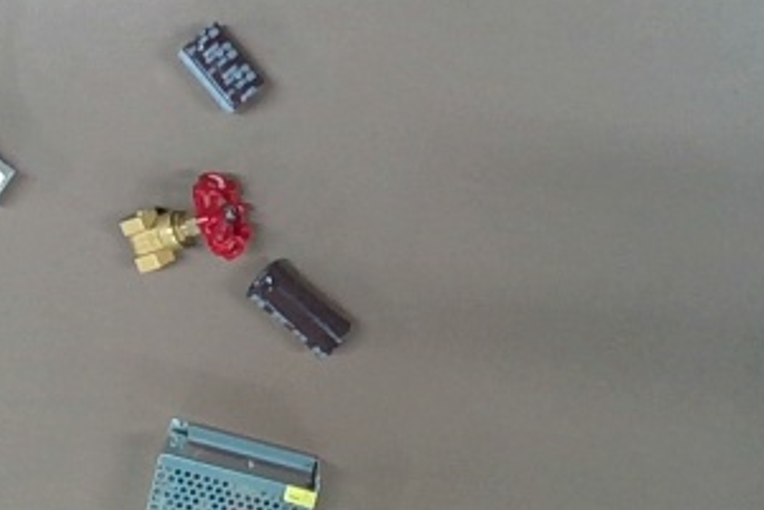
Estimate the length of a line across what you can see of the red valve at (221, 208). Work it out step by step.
Physical size: about 4.9 cm
Endpoints: (216, 174), (228, 257)
Size in the image = sqrt((228 - 216)^2 + (257 - 174)^2) = 84 px
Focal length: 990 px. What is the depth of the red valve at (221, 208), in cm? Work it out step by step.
Depth = focal length * physical size / size in the image = 990 * 4.9 / 84 = 57.8 cm
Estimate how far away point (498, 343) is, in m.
0.61
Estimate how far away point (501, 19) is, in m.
0.57
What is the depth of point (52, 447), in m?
0.64
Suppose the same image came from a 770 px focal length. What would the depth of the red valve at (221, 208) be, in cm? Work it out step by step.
Depth = focal length * physical size / size in the image = 770 * 4.9 / 84 = 44.9 cm
